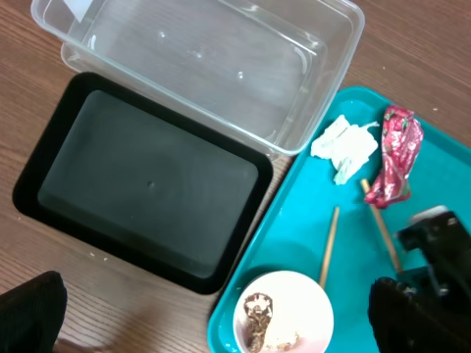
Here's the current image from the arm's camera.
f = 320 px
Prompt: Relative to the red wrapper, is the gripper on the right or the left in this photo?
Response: Left

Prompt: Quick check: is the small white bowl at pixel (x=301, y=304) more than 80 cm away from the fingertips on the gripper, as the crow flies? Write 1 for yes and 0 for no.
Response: 0

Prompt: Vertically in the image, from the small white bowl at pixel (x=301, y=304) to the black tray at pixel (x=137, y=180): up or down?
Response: Up

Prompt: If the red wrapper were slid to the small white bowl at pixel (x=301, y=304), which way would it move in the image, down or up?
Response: Down

